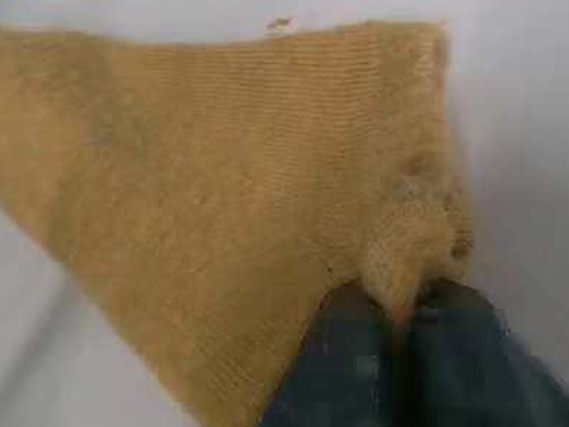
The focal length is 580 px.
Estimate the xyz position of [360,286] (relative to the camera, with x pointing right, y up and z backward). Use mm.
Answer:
(11, -11, -85)

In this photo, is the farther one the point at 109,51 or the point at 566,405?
the point at 109,51

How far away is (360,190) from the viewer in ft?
0.333

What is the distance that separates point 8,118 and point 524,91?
12.0 cm

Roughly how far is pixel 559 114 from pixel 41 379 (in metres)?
0.121

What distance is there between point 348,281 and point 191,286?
3.2 centimetres

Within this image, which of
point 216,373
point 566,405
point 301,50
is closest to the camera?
point 566,405

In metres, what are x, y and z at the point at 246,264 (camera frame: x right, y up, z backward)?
(-0.007, -0.009, -0.105)

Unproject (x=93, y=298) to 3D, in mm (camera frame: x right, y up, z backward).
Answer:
(-37, -17, -115)

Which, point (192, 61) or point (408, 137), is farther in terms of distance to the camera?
point (192, 61)

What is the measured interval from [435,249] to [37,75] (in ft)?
0.368

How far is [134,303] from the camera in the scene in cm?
10.9

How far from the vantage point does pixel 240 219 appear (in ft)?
0.364

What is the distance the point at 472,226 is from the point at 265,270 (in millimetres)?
37

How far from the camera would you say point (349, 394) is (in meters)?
0.063

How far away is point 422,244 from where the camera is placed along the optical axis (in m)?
0.082

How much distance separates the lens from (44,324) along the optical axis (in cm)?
13.3

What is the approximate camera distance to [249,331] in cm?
9.8

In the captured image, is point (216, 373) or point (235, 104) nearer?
point (216, 373)

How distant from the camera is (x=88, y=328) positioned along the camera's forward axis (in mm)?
126

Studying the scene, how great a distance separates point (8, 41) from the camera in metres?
0.163

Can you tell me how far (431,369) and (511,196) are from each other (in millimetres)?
47

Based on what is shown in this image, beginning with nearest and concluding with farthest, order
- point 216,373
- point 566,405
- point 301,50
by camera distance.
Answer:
point 566,405 → point 216,373 → point 301,50
